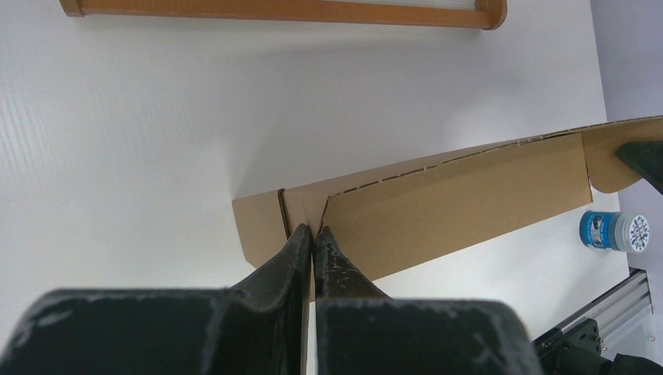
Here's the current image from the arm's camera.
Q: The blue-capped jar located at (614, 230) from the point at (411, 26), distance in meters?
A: 0.460
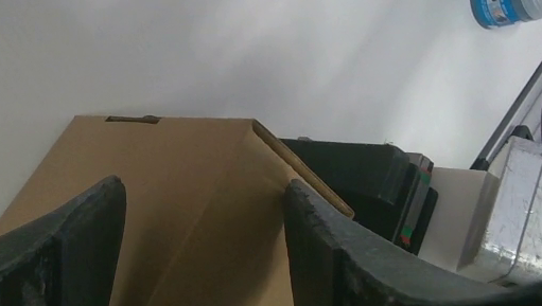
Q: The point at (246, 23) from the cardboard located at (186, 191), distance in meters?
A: 0.233
